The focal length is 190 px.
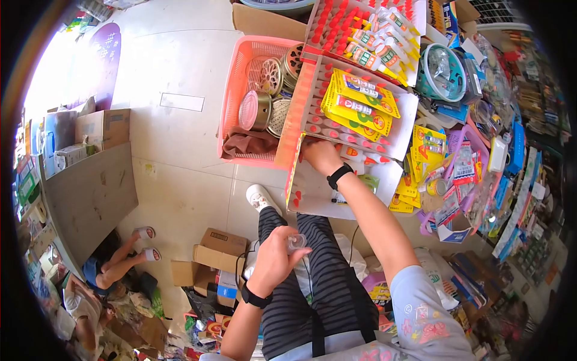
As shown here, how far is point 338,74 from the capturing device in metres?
0.34

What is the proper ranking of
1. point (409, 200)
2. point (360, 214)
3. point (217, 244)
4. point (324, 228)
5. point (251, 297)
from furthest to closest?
point (217, 244) → point (324, 228) → point (409, 200) → point (360, 214) → point (251, 297)

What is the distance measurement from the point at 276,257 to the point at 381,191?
0.34 meters

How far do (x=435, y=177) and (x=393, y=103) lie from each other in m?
0.26

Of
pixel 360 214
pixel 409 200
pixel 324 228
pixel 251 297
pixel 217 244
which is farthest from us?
pixel 217 244

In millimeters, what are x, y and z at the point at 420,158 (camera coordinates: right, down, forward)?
(345, -72, 424)

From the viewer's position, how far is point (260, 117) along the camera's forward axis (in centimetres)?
52.6

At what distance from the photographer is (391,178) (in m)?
0.44

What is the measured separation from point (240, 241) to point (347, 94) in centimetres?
97.5

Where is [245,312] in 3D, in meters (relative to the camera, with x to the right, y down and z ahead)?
(-0.092, 0.238, 0.274)

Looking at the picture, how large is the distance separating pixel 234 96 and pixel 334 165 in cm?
42.0

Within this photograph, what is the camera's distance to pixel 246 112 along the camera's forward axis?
62.4 centimetres

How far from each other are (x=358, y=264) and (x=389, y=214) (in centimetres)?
74.8

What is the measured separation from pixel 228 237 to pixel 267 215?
0.33 meters

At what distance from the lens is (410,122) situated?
37.4 cm

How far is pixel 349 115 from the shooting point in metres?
0.34

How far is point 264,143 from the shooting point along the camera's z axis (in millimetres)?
610

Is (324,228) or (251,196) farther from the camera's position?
(251,196)

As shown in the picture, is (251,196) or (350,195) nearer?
(350,195)

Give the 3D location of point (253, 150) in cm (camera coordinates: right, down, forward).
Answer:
(-13.8, -11.2, 59.2)

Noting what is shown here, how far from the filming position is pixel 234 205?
3.376ft

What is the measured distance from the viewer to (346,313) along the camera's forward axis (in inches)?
15.51

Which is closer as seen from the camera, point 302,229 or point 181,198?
point 302,229
